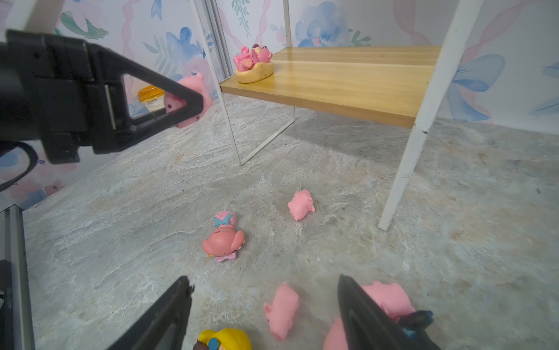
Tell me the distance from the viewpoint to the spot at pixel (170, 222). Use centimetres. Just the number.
34.8
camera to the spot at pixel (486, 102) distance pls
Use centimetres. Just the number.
39.3
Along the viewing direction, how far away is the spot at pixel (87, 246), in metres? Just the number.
0.342
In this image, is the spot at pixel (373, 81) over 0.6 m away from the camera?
No.
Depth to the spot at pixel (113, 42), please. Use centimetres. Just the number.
52.3
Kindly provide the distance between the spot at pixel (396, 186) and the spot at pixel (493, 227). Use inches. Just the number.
6.2
